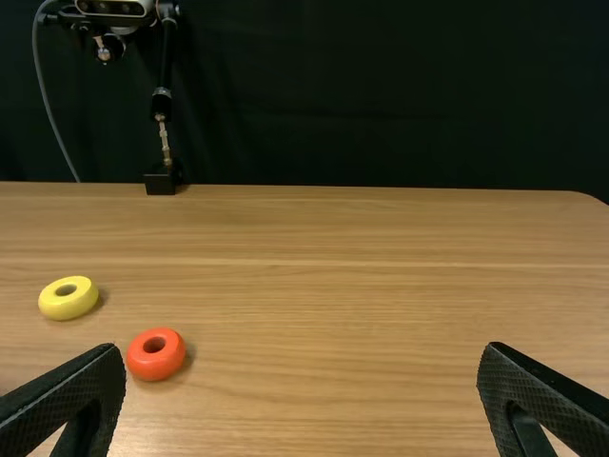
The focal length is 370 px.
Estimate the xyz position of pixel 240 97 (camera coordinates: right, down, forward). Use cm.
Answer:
(-10.6, -24.2, 67.2)

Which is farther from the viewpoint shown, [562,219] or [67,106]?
[67,106]

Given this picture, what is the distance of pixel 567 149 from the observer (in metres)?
0.69

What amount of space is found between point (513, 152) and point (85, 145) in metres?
0.82

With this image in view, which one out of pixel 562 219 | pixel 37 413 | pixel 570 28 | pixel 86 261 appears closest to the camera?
pixel 37 413

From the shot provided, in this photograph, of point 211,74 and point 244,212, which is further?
point 211,74

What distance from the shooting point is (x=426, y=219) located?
0.52 meters

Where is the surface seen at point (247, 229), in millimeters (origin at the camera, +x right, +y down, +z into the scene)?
(-67, 0, 491)

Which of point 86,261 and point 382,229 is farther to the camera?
point 382,229

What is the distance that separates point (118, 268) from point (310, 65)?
45.9 cm

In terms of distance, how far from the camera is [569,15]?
0.58 m

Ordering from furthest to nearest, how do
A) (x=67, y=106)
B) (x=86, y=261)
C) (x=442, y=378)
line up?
(x=67, y=106) > (x=86, y=261) > (x=442, y=378)

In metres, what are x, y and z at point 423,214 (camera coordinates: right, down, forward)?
(0.182, -0.022, 0.535)

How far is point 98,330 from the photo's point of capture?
32.7 cm

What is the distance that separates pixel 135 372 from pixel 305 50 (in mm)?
561

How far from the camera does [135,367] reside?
272 millimetres

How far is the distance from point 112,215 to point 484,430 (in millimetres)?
505

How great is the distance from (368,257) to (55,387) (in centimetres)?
38.7

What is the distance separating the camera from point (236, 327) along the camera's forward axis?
1.091 feet

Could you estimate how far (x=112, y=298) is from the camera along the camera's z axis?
1.198ft

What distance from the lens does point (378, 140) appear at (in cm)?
69.5

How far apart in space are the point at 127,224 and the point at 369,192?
0.37 m

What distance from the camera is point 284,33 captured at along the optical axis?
61.7 centimetres
